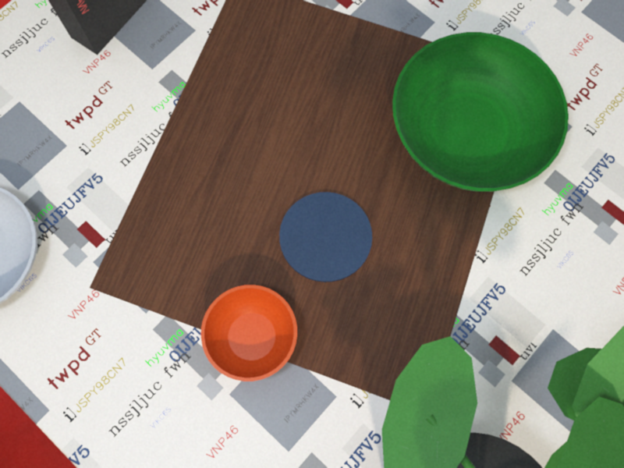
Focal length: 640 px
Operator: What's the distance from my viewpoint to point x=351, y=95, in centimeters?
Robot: 65.4 cm
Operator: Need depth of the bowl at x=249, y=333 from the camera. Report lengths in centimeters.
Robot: 58.1 cm
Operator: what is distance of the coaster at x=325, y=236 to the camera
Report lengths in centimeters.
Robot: 60.7 cm
